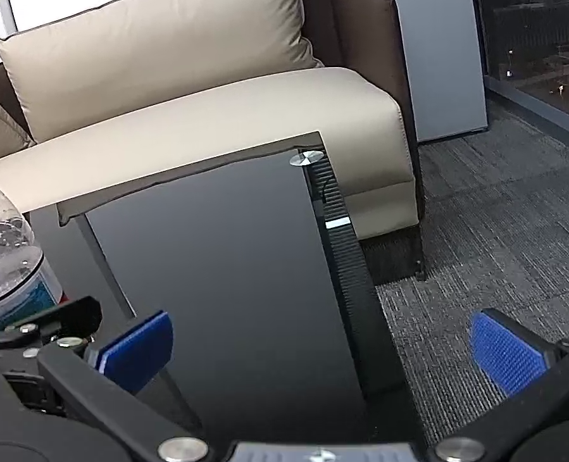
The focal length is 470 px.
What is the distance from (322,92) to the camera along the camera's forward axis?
979 mm

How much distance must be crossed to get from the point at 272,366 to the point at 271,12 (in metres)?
1.195

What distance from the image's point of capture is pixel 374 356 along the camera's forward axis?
25.3cm

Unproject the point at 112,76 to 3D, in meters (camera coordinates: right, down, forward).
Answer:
(-0.515, -0.449, 1.275)

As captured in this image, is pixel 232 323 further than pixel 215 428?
Yes

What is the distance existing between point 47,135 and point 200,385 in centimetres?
139.7

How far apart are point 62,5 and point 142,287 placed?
159.9 centimetres

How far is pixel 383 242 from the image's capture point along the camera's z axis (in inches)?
41.98

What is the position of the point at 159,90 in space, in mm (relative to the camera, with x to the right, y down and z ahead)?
(-374, -409, 1309)

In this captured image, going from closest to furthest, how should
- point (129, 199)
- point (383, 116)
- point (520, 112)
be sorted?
point (129, 199) < point (383, 116) < point (520, 112)

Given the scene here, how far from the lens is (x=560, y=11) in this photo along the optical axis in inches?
43.26

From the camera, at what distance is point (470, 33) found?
57.05 inches

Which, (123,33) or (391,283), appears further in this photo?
(123,33)

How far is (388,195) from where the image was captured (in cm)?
92.1

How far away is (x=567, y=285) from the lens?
2.858 ft

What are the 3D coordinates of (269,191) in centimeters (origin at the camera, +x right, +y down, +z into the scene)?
(-1.6, -4.0, 48.1)

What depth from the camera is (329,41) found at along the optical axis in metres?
1.435

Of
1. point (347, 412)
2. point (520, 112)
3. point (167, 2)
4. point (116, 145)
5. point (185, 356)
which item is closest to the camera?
point (347, 412)

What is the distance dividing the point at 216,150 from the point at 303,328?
23.34 inches

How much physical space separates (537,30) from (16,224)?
1.553 metres

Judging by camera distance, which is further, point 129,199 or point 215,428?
point 129,199

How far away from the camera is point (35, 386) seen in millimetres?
81

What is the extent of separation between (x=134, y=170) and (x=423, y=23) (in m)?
1.127
